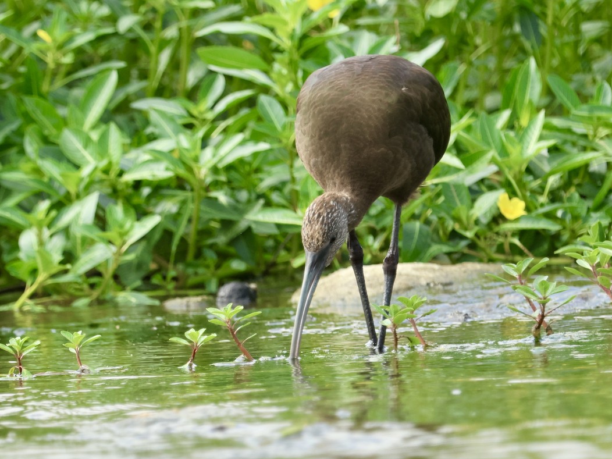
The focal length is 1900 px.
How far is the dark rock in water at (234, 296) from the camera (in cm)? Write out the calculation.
Opposite edges: (216, 295), (257, 293)
Actual span ≈ 25.2 cm
Span in the image = √((257 − 216)² + (295 − 293)²) = 41 px
Depth = focal length × actual span ÷ span in the image = 1900 × 25.2 ÷ 41 = 1167.8 cm
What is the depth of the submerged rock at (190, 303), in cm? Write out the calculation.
Opposite edges: (162, 305), (213, 300)
Actual span ≈ 32.0 cm
Span in the image = √((213 − 162)² + (305 − 300)²) = 51 px
Depth = focal length × actual span ÷ span in the image = 1900 × 32.0 ÷ 51 = 1192.2 cm
